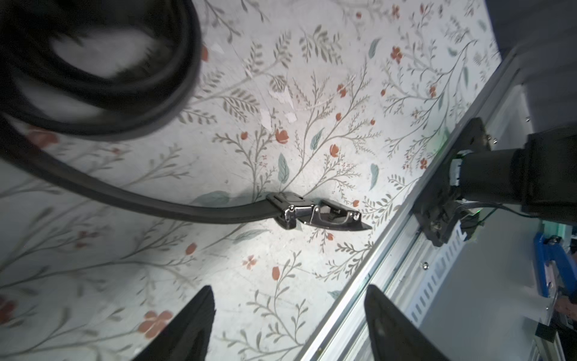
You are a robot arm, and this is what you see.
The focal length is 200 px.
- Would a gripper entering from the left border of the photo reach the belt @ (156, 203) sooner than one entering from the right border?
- yes
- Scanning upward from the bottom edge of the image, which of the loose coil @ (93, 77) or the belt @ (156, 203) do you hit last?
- the loose coil
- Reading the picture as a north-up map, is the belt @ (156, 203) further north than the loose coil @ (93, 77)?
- no
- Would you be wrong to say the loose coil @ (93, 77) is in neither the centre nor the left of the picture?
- yes
